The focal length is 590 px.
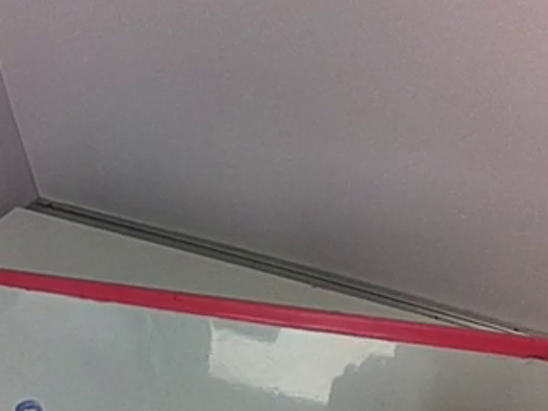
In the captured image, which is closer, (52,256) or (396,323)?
(396,323)

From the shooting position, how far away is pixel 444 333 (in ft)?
0.537

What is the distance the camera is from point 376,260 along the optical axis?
1.996ft

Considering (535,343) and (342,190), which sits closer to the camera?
(535,343)

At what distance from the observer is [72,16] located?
65.3 centimetres

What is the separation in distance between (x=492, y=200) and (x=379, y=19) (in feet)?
0.607

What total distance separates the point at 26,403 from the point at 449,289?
1.535ft

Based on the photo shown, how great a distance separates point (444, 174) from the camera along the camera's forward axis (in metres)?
0.518

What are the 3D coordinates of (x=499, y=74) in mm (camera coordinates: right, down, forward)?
(181, -109, 447)

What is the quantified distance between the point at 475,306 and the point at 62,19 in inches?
22.44

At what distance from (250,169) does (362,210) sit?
13.2 cm

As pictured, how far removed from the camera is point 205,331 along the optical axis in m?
0.180

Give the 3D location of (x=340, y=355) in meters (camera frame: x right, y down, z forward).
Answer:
(0.020, 0.044, 0.170)

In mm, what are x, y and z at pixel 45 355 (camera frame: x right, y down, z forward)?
(-81, 52, 193)

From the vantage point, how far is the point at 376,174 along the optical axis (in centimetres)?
55.8

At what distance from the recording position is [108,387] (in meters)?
0.187

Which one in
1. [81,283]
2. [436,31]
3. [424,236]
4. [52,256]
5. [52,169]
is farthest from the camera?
[52,169]

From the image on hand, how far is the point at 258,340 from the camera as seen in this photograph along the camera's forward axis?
17.6 centimetres

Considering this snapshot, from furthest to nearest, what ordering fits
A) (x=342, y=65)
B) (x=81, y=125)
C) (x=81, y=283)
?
(x=81, y=125) > (x=342, y=65) > (x=81, y=283)

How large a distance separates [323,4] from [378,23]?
5.1cm

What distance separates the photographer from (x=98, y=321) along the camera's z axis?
189 mm

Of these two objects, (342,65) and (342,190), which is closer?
(342,65)

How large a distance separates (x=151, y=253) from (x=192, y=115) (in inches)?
6.58
